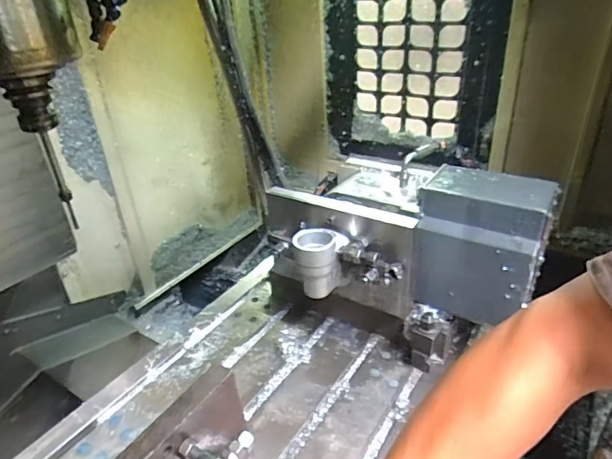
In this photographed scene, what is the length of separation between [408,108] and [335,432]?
1.130 meters

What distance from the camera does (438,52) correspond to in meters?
1.330

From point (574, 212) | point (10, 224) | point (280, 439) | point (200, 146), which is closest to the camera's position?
point (280, 439)

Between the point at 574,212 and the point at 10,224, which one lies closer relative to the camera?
the point at 10,224

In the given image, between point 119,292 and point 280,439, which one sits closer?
point 280,439

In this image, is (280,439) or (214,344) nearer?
(280,439)

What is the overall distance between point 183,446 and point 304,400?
295mm

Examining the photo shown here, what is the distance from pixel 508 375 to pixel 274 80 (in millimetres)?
1596

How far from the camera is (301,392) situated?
80.0cm

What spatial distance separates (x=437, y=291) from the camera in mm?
782

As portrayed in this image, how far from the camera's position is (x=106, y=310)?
1.450 meters

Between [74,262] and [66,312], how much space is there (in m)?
0.154

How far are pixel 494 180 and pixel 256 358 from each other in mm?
541

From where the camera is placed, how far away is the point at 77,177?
4.253 feet

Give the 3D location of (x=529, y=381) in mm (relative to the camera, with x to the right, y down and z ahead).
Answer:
(146, 99, 290)

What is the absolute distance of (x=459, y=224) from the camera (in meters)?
0.712

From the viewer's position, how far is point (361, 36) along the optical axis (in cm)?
138.9

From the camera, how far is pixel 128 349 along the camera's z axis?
136.5 cm

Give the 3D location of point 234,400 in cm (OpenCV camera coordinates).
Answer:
(-9.6, 23.0, 59.8)

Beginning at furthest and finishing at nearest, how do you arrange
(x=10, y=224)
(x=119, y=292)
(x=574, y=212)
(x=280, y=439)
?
(x=119, y=292)
(x=574, y=212)
(x=10, y=224)
(x=280, y=439)

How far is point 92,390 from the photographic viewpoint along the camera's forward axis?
1164 mm

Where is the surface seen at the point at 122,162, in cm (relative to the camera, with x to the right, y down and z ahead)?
(-56.7, -20.7, 137.9)

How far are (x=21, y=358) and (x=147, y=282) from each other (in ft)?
1.456
